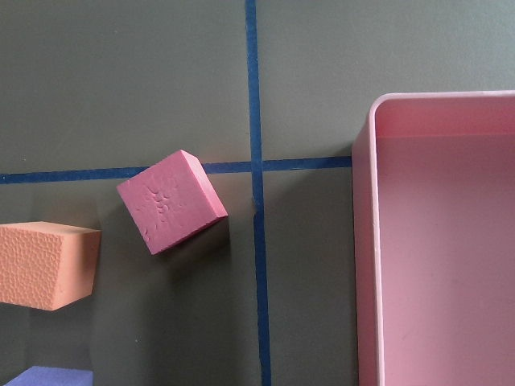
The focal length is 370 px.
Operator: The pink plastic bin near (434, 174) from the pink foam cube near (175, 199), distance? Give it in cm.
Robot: 22.6cm
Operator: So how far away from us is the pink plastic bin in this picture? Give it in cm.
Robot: 33.1cm
